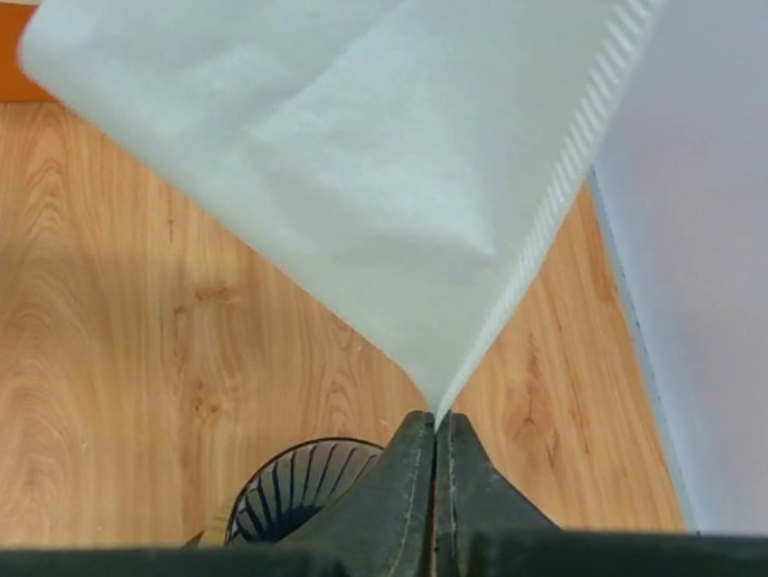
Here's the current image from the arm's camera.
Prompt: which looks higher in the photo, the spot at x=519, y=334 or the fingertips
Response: the spot at x=519, y=334

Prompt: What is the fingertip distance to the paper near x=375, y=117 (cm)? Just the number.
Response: 6.8

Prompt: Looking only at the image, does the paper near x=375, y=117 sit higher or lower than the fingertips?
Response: higher

